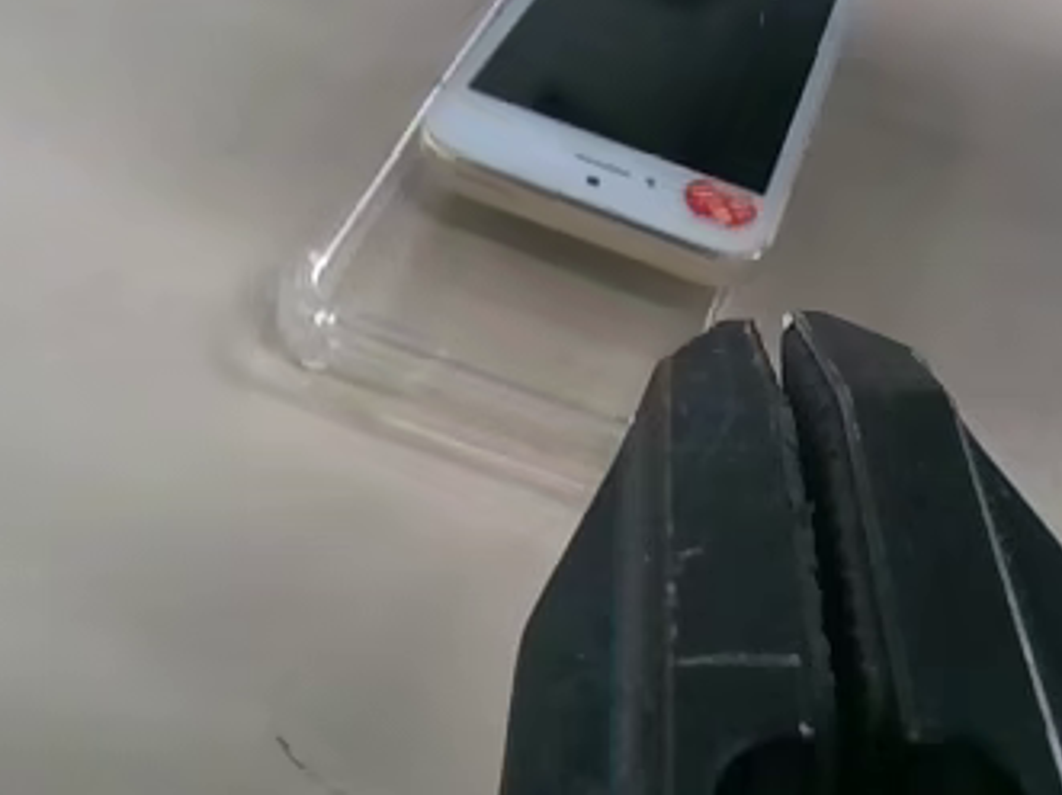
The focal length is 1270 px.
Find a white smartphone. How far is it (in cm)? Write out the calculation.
Pixel: (649, 139)
Opposite edges: (499, 5), (816, 118)
Size in the image = √((816 - 499)² + (118 - 5)²) = 337 px
Real size ≈ 5.8 cm
Depth = focal length · real size / size in the image = 1270 · 5.8 / 337 = 21.9 cm
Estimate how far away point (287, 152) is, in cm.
19.3
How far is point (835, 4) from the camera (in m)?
0.26
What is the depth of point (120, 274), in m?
0.17
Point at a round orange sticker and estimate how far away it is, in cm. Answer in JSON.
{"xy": [713, 203], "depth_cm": 19.5}
